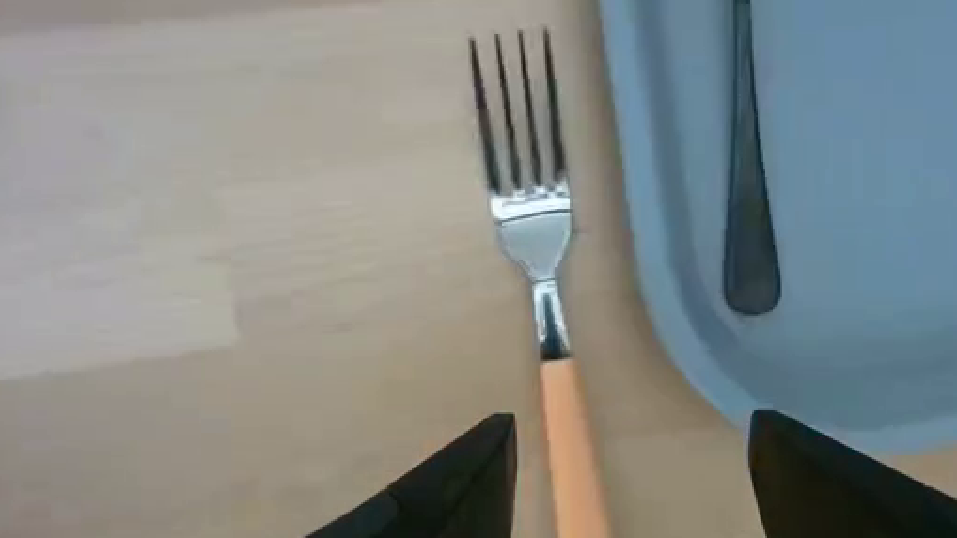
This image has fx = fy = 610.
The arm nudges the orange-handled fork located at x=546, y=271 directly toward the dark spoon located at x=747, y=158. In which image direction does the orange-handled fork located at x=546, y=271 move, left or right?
Right.
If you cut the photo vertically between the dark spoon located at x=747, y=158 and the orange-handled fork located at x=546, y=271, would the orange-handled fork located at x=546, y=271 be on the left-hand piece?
Yes.
